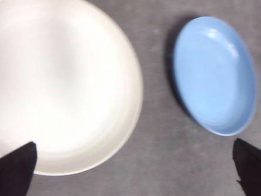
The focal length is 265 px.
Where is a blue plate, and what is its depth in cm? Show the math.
Location: (214, 77)
Edge pixels: (214, 17), (214, 133)
Size in the image = 133 - 17 = 116 px
Actual size ≈ 19.8 cm
Distance = focal length * actual size / size in the image = 265 * 19.8 / 116 = 45.2 cm
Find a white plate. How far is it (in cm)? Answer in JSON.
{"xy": [47, 80], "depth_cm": 30.7}
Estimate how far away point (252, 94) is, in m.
0.49
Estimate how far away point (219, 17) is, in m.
0.52
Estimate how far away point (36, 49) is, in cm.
30.7
